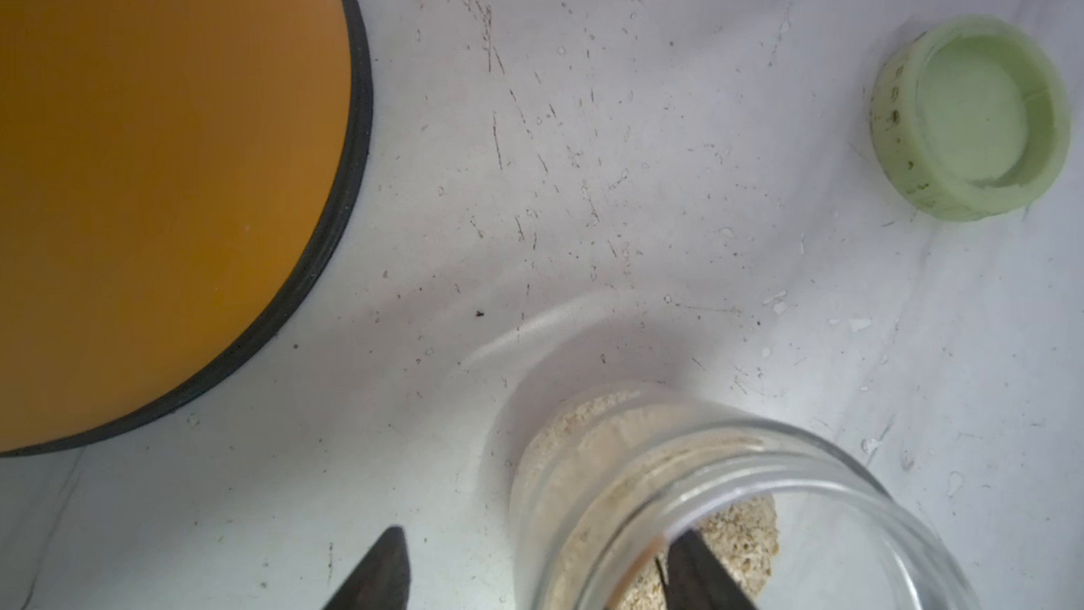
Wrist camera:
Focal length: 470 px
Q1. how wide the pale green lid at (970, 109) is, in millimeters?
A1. 83 mm.

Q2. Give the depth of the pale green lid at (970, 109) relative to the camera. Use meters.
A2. 0.201 m.

